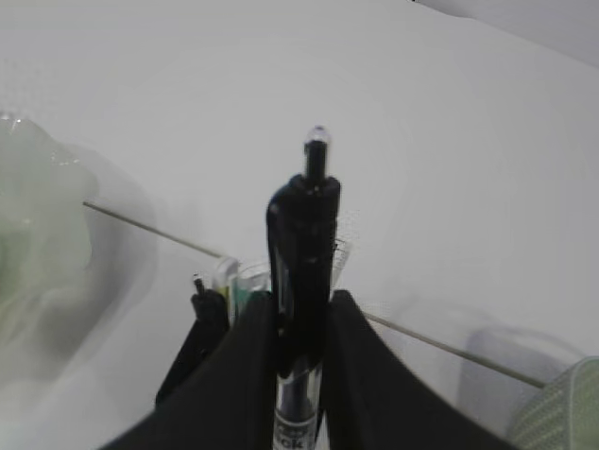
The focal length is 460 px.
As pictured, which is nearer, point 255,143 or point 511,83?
point 255,143

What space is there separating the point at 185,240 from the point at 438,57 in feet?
1.475

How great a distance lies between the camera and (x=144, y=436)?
0.064 metres

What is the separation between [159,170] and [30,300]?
0.479 feet

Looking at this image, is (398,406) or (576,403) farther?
(576,403)

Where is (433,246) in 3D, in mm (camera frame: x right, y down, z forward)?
(123, 20, 429)

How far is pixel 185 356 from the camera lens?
225 mm

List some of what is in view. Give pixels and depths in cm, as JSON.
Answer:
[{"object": "pen", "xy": [304, 244], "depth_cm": 9.9}]

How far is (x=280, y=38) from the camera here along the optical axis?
572mm

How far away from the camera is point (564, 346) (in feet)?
1.296

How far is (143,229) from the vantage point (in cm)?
37.6

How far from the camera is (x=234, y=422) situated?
67 millimetres

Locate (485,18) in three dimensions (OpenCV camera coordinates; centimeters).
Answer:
(29.1, -32.4, 72.0)

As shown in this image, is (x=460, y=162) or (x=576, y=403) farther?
(x=460, y=162)

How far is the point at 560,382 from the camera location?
0.287 m

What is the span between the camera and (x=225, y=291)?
23.7cm

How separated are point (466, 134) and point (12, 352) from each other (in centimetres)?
48.3

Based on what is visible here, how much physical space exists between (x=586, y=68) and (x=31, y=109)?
745 millimetres
